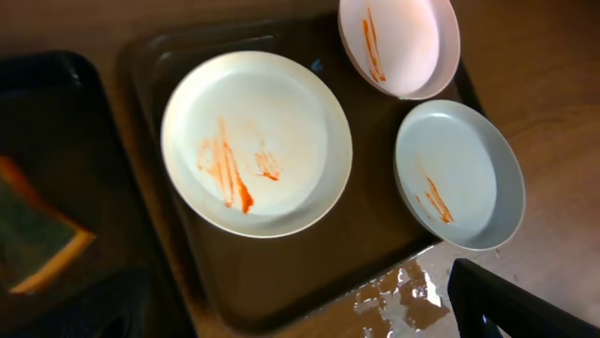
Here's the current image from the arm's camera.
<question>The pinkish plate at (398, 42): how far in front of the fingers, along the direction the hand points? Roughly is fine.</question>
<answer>36 centimeters</answer>
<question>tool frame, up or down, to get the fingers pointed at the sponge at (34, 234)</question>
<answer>Down</answer>
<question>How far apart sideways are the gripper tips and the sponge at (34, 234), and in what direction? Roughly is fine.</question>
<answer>19 centimeters left</answer>
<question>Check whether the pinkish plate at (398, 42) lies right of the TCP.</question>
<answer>Yes</answer>
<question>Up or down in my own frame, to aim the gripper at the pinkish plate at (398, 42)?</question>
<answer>Up</answer>
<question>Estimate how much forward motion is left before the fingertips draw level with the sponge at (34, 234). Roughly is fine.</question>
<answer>10 centimeters</answer>
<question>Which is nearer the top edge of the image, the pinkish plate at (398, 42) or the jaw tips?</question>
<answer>The pinkish plate at (398, 42)</answer>
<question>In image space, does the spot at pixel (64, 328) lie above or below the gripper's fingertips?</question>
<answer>Below</answer>
